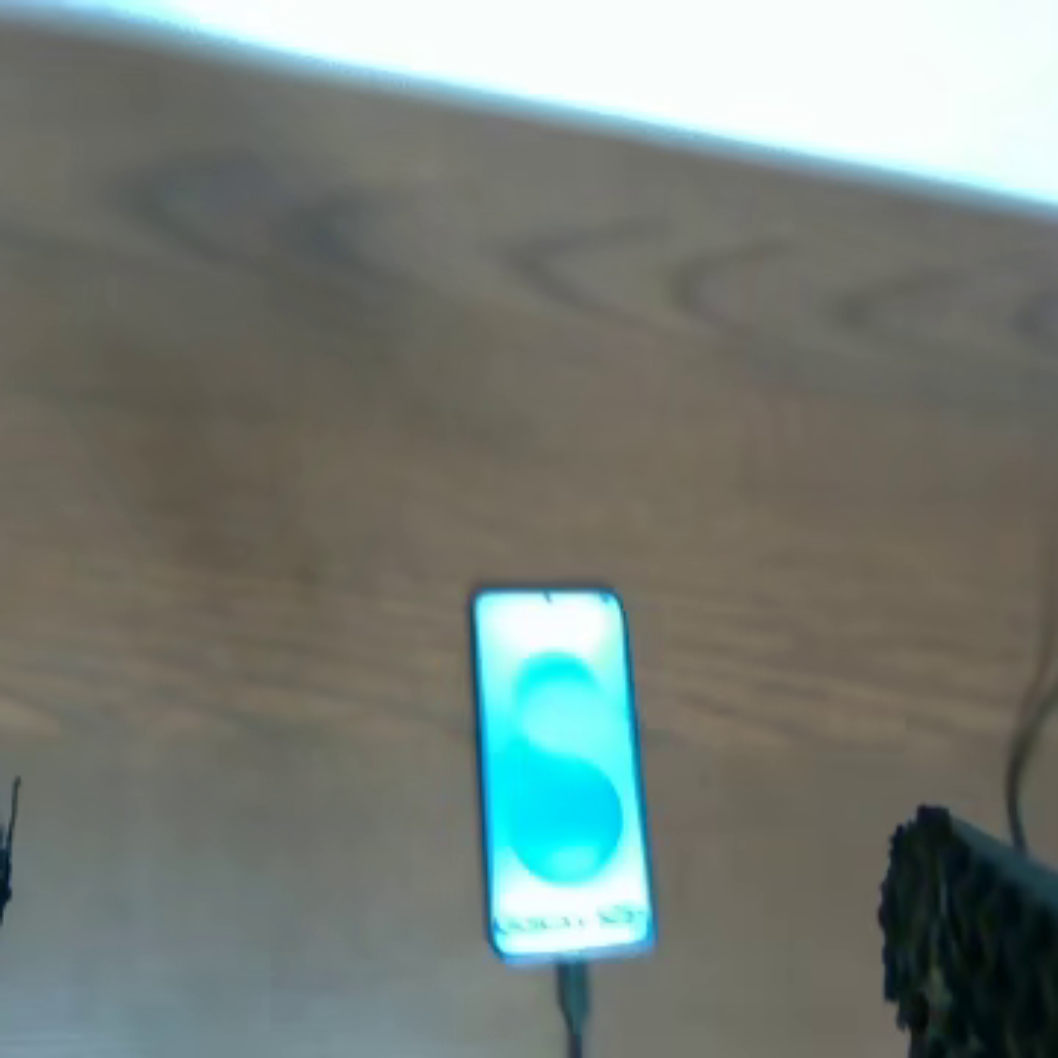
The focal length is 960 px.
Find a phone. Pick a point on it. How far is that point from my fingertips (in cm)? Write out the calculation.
Where the fingertips would meet: at (432, 868), depth ≈ 9.5 cm
Phone: at (556, 706), depth ≈ 43.2 cm
Forward = object depth - fingertip depth = 43.2 - 9.5 = 33.7 cm
Right of the fingertips ≈ 5.3 cm
Down from the fingertips ≈ 4.6 cm
Straight-line distance = sqrt(forward^2 + right^2 + down^2) = sqrt(33.7^2 + 5.3^2 + 4.6^2) = 34.4 cm
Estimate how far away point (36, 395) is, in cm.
41.7
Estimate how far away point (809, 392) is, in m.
0.531
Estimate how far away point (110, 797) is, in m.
0.382
